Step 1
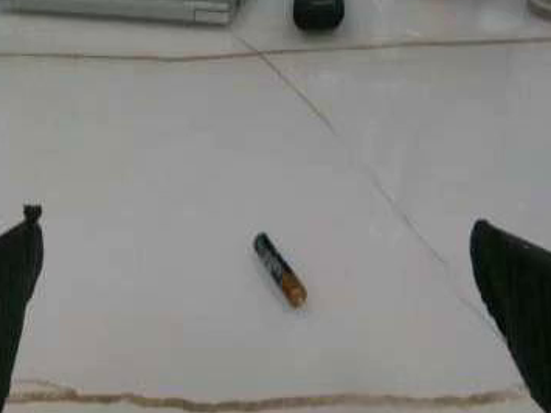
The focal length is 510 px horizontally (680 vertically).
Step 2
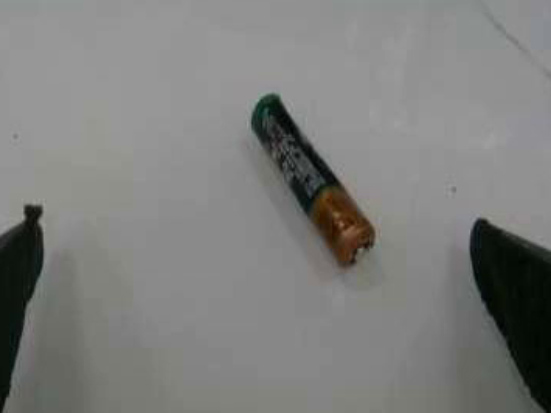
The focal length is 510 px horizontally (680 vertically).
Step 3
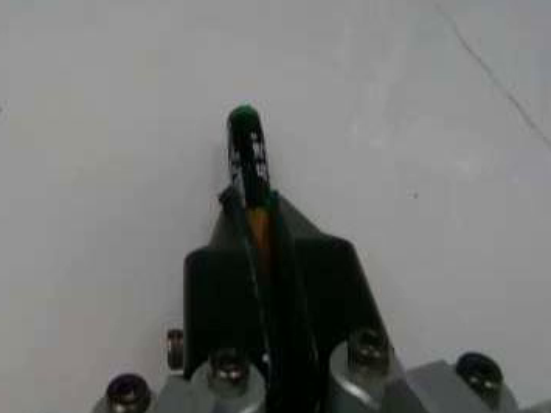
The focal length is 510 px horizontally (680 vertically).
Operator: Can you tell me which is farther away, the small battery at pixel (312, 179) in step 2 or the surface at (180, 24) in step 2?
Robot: The surface at (180, 24) in step 2.
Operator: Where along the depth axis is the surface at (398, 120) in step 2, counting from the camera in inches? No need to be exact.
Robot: 6 inches.
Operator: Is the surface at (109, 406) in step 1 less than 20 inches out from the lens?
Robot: Yes.
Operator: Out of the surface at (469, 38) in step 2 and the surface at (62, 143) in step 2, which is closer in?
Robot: The surface at (62, 143) in step 2.
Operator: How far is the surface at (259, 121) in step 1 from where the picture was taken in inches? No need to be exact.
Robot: 16 inches.
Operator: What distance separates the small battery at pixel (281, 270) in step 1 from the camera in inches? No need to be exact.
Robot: 11 inches.
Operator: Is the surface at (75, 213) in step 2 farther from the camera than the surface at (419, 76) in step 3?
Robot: No.
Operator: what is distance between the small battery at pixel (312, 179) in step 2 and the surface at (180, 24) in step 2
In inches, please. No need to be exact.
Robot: 3 inches.
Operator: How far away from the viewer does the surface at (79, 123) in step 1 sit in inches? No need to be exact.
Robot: 16 inches.
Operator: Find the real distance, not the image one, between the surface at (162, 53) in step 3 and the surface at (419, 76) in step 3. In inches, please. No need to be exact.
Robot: 3 inches.
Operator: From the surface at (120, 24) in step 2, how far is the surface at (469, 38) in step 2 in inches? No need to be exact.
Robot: 5 inches.
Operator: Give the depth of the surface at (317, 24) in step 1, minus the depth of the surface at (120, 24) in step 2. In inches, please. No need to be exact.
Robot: 11 inches.
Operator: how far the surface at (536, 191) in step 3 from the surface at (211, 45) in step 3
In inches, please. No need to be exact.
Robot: 4 inches.
